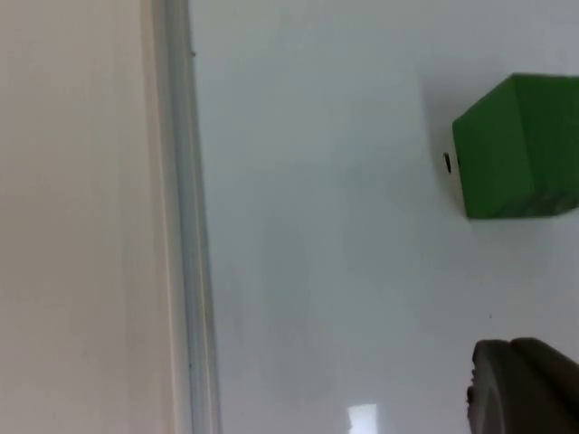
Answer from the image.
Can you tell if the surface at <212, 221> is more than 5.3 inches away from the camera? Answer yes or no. yes
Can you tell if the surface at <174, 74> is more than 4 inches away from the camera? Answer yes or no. yes
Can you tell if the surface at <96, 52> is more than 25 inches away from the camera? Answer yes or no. no
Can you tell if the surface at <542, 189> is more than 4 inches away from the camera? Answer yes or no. yes
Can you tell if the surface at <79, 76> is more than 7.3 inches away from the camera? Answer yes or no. yes
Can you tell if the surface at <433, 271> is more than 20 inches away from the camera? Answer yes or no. no
